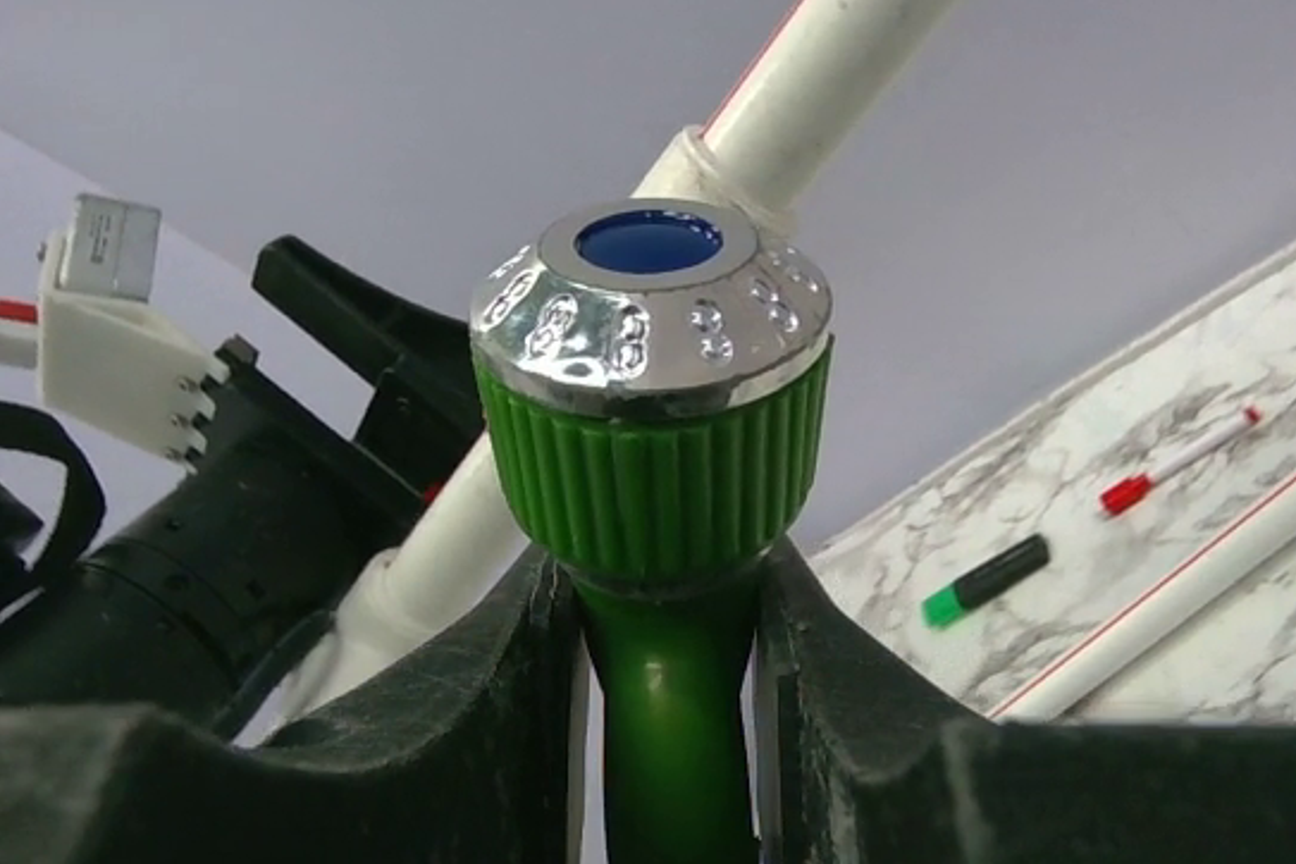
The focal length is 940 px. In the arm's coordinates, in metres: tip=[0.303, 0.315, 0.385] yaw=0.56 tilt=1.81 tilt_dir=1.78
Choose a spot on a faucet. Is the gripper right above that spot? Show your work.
Faucet: at (659, 576)
Where the gripper would land: below the image
Error right in the image ≈ 0.019 m
Error up in the image ≈ -0.039 m (measured parallel to the ground, though from here the point appears above the landing spot)
Image right, in the arm's axes = (cos(yaw), sin(yaw)) = (cos(0.56), sin(0.56)) = (0.847, 0.531)
Image up, in the arm's axes = (-sin(yaw), cos(yaw)) = (-0.531, 0.847)
Move = error right × image right + error up × image up = 0.019 × (0.847, 0.531) + (-0.039) × (-0.531, 0.847) = (0.037, -0.023) m
Goal = tip + move = (0.303, 0.315) + (0.037, -0.023) = (0.340, 0.292) m
Distance to move = √(0.037² + (-0.023)²) = 0.044 m
Lined up (within 0.02 m)? 0.044 ≥ 0.02, so no
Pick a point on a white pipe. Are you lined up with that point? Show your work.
White pipe: at (846, 36)
Where the gripper would land: below the image
Error right in the image ≈ 0.079 m
Error up in the image ≈ 0.062 m
Image right, in the arm's axes = (cos(yaw), sin(yaw)) = (cos(0.56), sin(0.56)) = (0.847, 0.531)
Image up, in the arm's axes = (-sin(yaw), cos(yaw)) = (-0.531, 0.847)
Move = error right × image right + error up × image up = 0.079 × (0.847, 0.531) + 0.062 × (-0.531, 0.847) = (0.034, 0.094) m
Goal = tip + move = (0.303, 0.315) + (0.034, 0.094) = (0.337, 0.409) m
Distance to move = √(0.034² + 0.094²) = 0.100 m
Lined up (within 0.02 m)? 0.100 ≥ 0.02, so no
